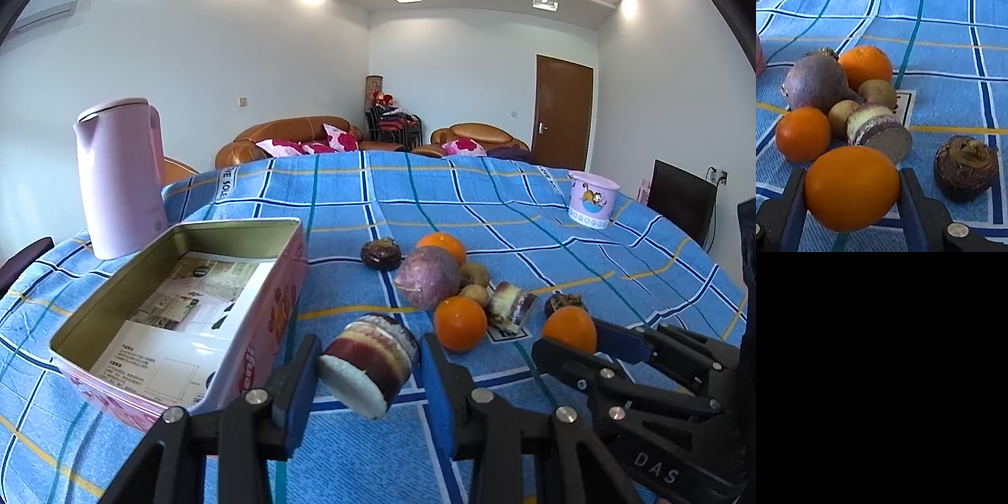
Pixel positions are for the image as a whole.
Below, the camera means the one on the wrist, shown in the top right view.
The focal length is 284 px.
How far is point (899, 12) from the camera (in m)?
0.40
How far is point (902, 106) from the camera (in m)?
0.22
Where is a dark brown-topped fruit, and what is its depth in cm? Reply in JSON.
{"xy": [966, 168], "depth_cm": 13.5}
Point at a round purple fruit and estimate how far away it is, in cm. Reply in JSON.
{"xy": [815, 82], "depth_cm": 18.9}
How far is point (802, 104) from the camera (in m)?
0.19
